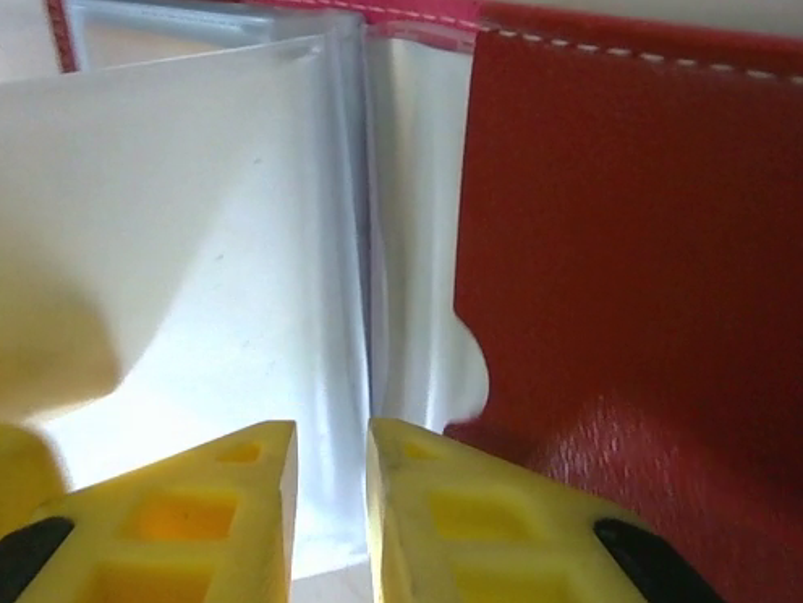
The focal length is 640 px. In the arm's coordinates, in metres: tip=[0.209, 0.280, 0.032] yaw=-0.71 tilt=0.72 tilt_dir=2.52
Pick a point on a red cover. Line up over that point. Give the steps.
Red cover: at (653, 247)
Spot straight below the gripper: (386, 403)
Error right in the picture: about 0.031 m
Error up in the picture: about 0.041 m
Picture right, in the arm's axes = (cos(yaw), sin(yaw)) = (cos(-0.71), sin(-0.71)) = (0.758, -0.652)
Picture up, in the arm's axes = (-sin(yaw), cos(yaw)) = (0.652, 0.758)
Move = error right * picture right + error up * picture up = 0.031 * (0.758, -0.652) + 0.041 * (0.652, 0.758) = (0.050, 0.011) m
Goal = tip + move = (0.209, 0.280) + (0.050, 0.011) = (0.259, 0.291) m
Length of the move = sqrt(0.050^2 + 0.011^2) = 0.051 m
Lined up already (within 0.02 m)? 0.051 >= 0.02, so no
